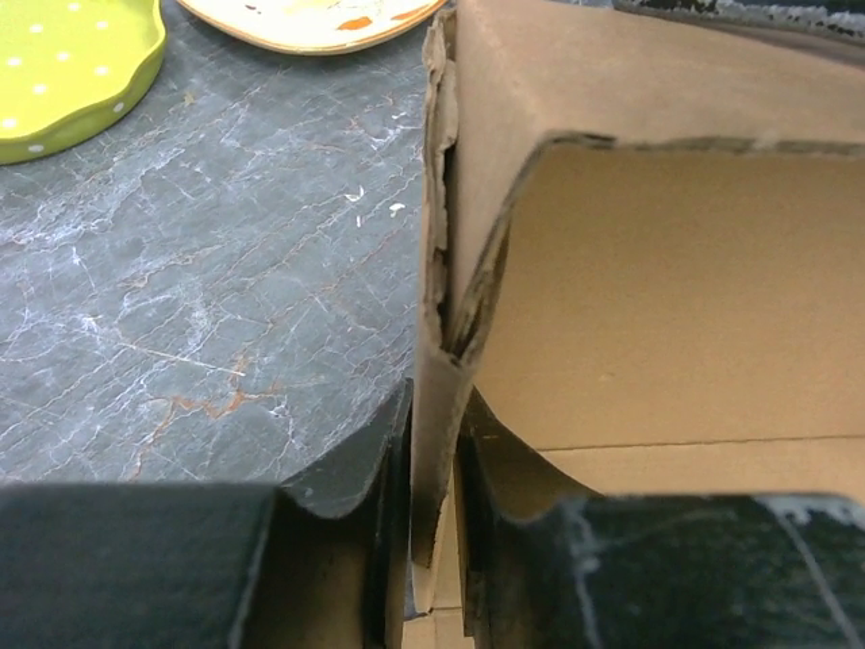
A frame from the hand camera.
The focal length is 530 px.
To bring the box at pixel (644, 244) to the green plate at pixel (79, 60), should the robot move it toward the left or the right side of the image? left
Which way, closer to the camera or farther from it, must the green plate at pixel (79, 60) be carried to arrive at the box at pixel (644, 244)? closer
